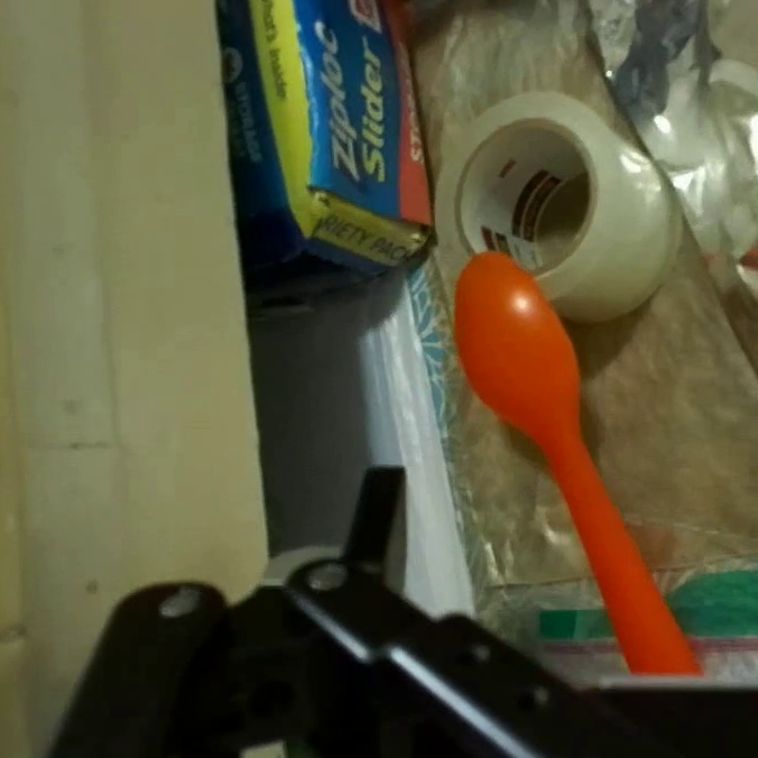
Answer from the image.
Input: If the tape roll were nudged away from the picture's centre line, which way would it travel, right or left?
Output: right
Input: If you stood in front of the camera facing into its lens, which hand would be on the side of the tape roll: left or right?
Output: left
